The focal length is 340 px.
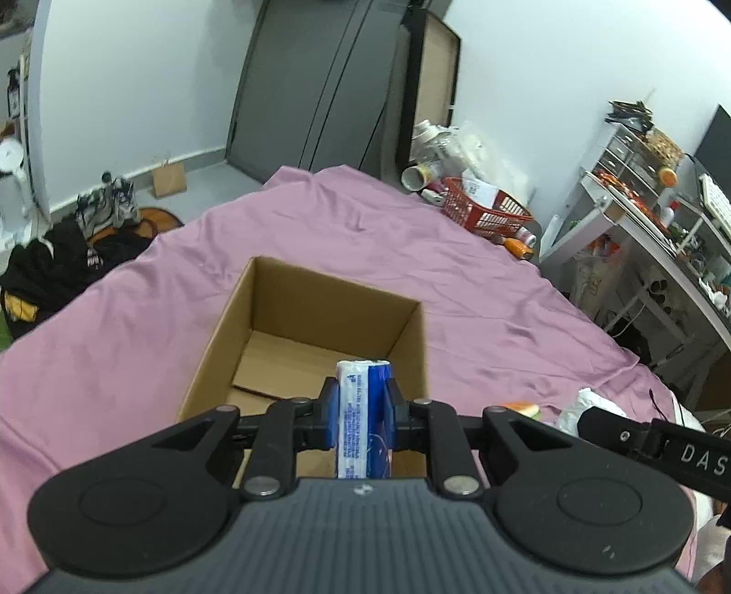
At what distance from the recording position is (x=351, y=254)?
0.448 meters

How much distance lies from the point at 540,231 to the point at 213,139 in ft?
4.539

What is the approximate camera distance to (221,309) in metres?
0.318

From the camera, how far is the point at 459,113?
923mm

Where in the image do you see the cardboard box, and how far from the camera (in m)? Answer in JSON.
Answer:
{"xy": [320, 329], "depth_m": 0.314}

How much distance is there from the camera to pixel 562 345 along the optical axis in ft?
1.507

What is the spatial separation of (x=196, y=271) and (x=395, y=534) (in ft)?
1.133

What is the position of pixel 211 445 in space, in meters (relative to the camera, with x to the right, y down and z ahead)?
(-0.036, 0.034, 0.071)

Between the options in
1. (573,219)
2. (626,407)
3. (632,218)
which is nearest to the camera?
(626,407)

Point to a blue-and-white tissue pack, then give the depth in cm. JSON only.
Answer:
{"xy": [364, 411], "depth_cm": 12.7}

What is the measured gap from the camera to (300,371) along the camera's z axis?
30.4 cm

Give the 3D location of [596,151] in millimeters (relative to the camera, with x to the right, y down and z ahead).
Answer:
(643, -419, 697)

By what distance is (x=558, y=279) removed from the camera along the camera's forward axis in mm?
969

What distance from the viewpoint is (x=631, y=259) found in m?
0.766

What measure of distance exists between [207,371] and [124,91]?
3.913 ft

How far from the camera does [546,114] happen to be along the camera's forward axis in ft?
2.593

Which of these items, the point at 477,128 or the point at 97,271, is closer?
the point at 97,271

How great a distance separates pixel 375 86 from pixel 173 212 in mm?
846
